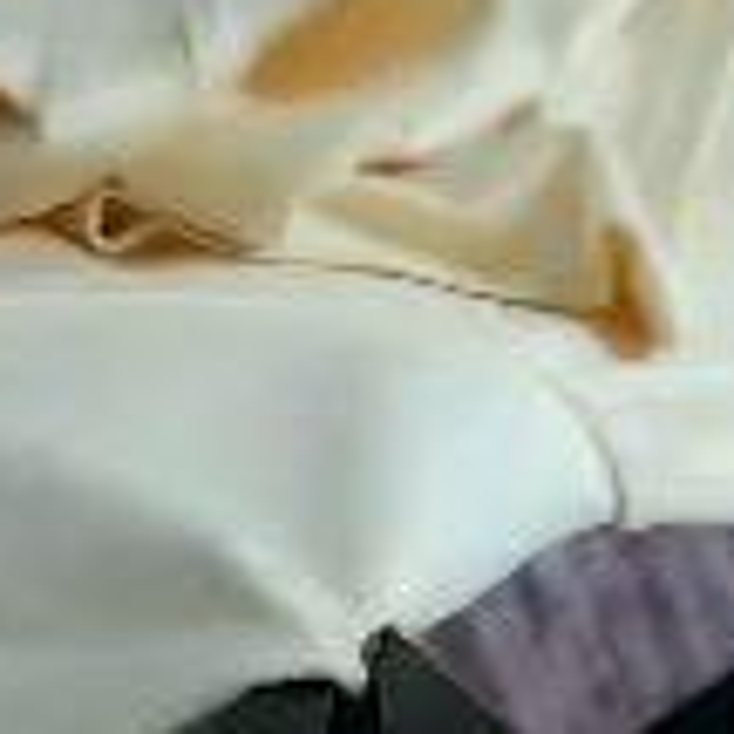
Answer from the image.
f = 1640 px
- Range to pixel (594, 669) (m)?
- About 0.545 m.
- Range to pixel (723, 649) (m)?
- About 0.580 m.
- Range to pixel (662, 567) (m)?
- About 0.564 m.
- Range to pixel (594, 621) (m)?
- About 0.546 m.
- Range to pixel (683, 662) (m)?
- About 0.569 m.
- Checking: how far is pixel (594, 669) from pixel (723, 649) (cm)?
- About 6.2 cm.
